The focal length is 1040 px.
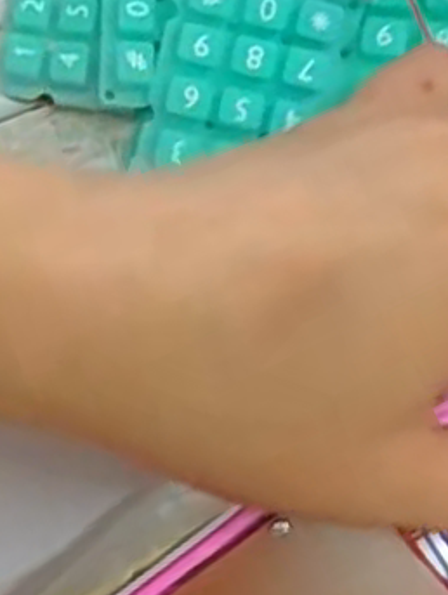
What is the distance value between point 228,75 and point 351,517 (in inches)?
5.11

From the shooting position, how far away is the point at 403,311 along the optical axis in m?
0.176

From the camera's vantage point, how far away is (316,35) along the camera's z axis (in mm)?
273

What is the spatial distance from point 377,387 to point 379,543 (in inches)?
2.84

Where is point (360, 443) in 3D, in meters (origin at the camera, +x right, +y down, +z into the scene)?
(0.024, 0.025, 0.183)

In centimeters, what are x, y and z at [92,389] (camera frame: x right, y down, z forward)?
(-2.2, 1.6, 18.3)

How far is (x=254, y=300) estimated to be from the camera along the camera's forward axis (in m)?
0.177

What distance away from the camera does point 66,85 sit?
29.2 cm

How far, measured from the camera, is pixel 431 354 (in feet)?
0.583

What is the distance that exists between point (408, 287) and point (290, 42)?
119mm

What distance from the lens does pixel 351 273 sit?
0.177m

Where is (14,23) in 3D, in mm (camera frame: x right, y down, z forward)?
(-60, -78, 295)

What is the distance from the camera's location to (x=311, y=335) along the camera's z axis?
175mm

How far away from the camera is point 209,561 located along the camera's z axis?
0.236m

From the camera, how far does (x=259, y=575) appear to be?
0.235 metres

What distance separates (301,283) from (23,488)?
13.5cm

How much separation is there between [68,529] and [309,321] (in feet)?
0.425
